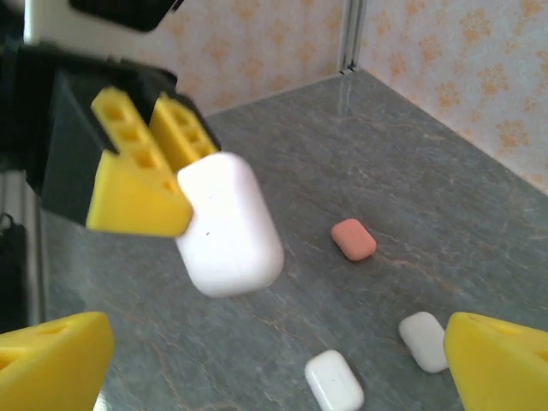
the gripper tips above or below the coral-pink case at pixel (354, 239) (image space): below
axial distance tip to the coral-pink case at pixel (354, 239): 308 mm
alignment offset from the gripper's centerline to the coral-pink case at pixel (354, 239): right 101 mm / down 165 mm
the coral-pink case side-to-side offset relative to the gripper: right 101 mm
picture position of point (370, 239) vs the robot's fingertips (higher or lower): higher
